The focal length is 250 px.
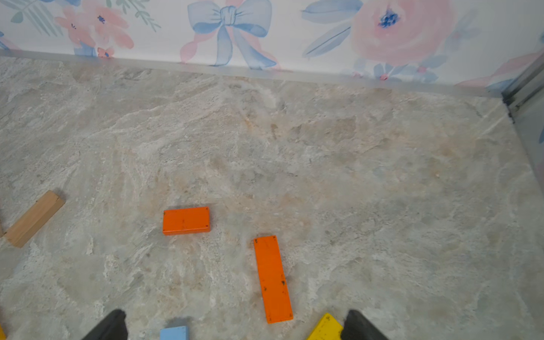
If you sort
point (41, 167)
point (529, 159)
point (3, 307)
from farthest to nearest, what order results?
point (529, 159)
point (41, 167)
point (3, 307)

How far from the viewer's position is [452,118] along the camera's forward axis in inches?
19.03

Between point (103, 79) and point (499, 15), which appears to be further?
point (103, 79)

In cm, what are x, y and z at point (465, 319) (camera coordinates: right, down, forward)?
(22.1, 16.2, 32.2)

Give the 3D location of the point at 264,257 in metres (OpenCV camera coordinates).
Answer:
(-0.011, 0.101, 0.312)

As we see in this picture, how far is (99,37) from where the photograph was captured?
0.457 meters

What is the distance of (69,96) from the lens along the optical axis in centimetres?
42.9

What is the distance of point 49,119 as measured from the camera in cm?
39.8

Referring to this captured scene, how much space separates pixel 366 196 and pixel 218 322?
0.257m

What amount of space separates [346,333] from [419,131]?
17.18 inches

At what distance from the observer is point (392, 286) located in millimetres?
330

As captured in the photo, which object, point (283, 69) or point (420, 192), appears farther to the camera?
point (283, 69)

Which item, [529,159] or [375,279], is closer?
[375,279]

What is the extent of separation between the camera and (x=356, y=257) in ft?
1.122

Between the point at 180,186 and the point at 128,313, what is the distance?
0.545ft

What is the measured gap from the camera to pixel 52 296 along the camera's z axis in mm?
273

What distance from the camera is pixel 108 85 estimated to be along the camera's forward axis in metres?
0.451

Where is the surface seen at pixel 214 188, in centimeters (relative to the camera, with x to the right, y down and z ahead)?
(-8.9, 2.6, 36.8)

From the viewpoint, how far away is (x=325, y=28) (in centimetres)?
43.8

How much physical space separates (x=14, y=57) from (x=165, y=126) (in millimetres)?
393

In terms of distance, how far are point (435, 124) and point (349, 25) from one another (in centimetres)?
21.1

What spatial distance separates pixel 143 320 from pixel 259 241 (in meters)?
0.163

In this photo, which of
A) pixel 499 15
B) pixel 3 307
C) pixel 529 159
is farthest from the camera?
pixel 529 159
